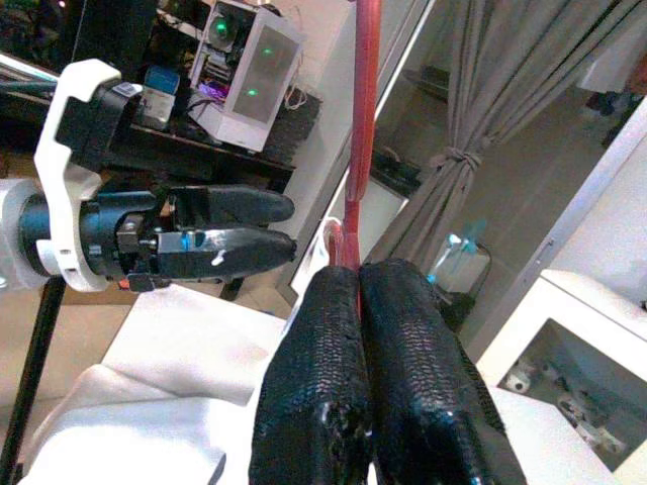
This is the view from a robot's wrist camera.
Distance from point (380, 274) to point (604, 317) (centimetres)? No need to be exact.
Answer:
Roughly 92 centimetres
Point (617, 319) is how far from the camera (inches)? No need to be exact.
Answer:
Roughly 31 inches
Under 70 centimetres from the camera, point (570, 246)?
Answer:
No
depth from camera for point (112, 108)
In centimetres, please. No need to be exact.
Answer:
Roughly 18 centimetres
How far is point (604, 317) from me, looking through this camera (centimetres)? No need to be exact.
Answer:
Roughly 81 centimetres
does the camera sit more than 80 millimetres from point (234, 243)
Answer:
Yes
